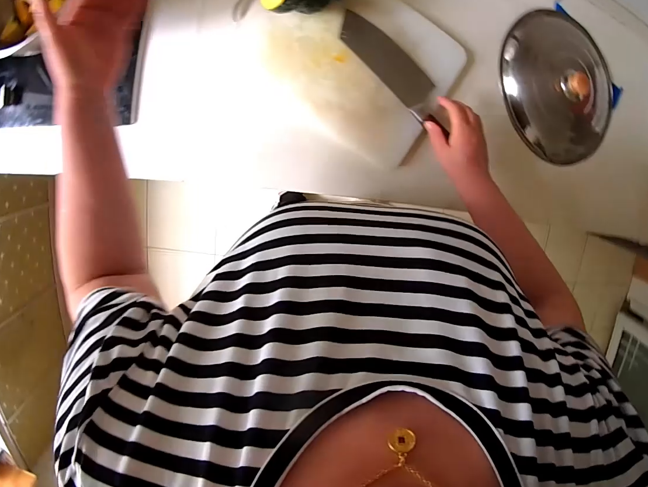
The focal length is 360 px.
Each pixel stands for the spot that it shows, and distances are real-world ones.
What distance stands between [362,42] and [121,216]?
1.440 ft

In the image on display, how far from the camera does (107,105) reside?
11.39 inches

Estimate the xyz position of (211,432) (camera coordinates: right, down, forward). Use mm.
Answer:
(-57, 98, 160)

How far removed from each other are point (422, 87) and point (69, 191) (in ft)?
1.70

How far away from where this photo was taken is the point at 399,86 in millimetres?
528

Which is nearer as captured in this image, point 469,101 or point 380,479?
point 380,479

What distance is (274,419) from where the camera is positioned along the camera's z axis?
0.550ft

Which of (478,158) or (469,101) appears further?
(469,101)

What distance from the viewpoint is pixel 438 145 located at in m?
0.49

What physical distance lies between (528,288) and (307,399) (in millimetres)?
285

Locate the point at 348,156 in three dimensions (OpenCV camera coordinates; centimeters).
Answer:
(4.1, -14.1, 56.9)

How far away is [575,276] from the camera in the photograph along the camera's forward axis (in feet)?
4.93

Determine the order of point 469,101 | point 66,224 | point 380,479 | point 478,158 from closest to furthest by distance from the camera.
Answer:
point 380,479, point 66,224, point 478,158, point 469,101

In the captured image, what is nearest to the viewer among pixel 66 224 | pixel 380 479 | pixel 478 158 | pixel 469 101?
pixel 380 479

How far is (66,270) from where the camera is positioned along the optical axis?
304mm

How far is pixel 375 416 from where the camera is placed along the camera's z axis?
0.559ft

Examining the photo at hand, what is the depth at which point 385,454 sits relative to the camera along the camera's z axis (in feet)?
0.51

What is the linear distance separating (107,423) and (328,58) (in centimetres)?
54.8

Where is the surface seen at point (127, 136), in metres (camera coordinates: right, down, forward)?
(-0.345, -0.189, 0.543)

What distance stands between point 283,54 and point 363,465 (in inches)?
21.58

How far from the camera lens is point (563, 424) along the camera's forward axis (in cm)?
15.3

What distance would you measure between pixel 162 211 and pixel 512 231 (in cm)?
122.0
